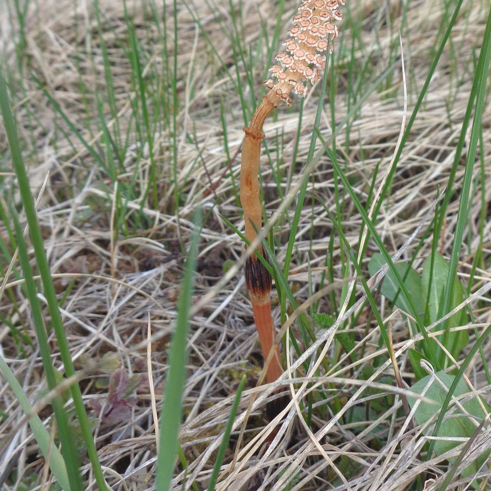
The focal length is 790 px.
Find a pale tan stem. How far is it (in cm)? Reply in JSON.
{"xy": [250, 231], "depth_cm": 26.0}
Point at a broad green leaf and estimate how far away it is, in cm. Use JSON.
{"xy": [436, 299], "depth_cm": 29.7}
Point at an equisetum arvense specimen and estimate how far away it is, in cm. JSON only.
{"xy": [278, 92], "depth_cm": 23.6}
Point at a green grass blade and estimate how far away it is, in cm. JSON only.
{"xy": [470, 157], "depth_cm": 25.6}
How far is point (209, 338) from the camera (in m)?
0.34
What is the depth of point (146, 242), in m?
0.38
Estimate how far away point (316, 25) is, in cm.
22.6
